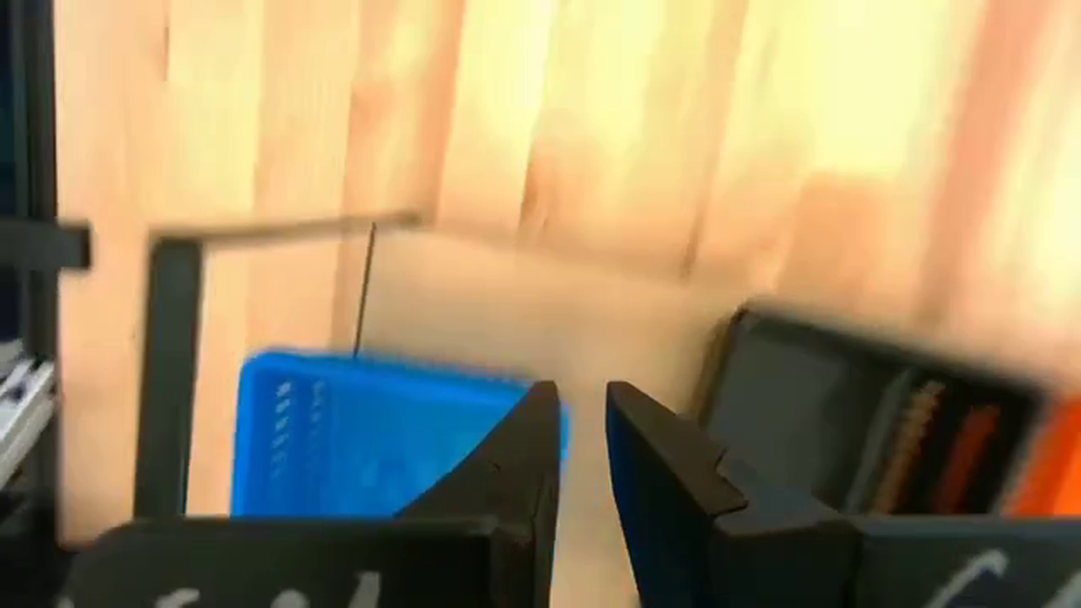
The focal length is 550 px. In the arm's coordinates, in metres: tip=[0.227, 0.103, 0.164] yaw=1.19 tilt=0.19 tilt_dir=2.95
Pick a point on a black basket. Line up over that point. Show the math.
Black basket: pixel (847, 414)
Where the gripper would land: (573, 295)
Gap right in the image: about 0.126 m
Gap up in the image: about -0.055 m
Image right, in the arm's axes = (cos(yaw), sin(yaw)) = (cos(1.19), sin(1.19)) = (0.372, 0.928)
Image up, in the arm's axes = (-sin(yaw), cos(yaw)) = (-0.928, 0.372)
Move = gap right * image right + gap up * image up = 0.126 * (0.372, 0.928) + (-0.055) * (-0.928, 0.372) = (0.098, 0.096) m
New position = tip + move = (0.227, 0.103) + (0.098, 0.096) = (0.325, 0.199) m
Distance to move = sqrt(0.098^2 + 0.096^2) = 0.137 m
Already lined up (within 0.02 m)? 0.137 >= 0.02, so no
